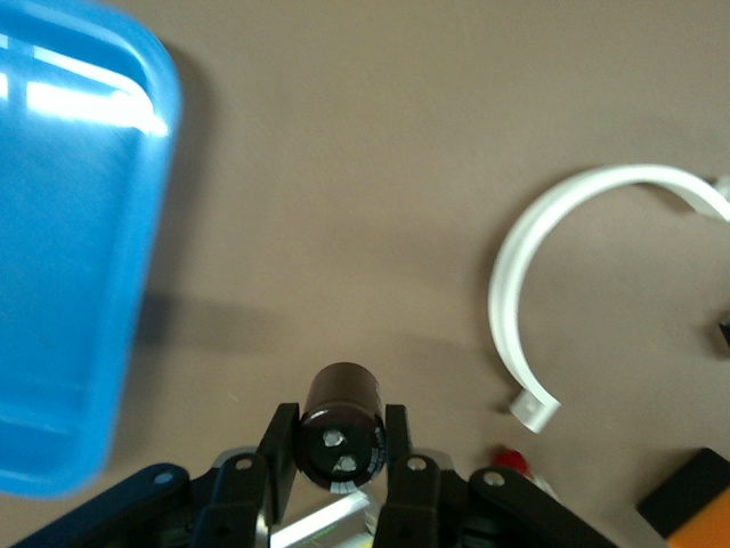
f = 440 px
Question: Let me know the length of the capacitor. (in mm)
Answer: Estimated 47 millimetres.

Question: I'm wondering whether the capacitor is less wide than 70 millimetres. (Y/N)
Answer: Y

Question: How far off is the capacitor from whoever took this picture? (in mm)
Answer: About 141 millimetres.

